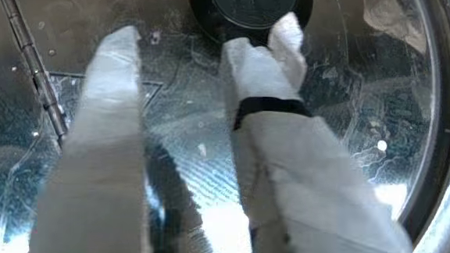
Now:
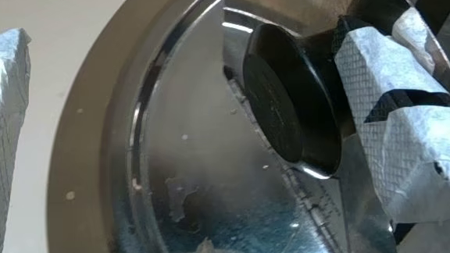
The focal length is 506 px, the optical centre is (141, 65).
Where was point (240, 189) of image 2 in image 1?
out of view
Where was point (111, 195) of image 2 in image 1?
out of view
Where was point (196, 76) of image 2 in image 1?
out of view
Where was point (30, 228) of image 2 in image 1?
out of view
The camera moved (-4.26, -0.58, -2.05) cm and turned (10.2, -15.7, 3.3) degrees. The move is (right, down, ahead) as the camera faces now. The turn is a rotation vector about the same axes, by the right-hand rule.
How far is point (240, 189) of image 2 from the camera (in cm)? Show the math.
Match in image 1: out of view, so can't triangulate
Estimated depth ≈ 19.7 cm
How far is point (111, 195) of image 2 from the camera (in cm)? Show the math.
Match in image 1: out of view, so can't triangulate
Estimated depth ≈ 20.7 cm
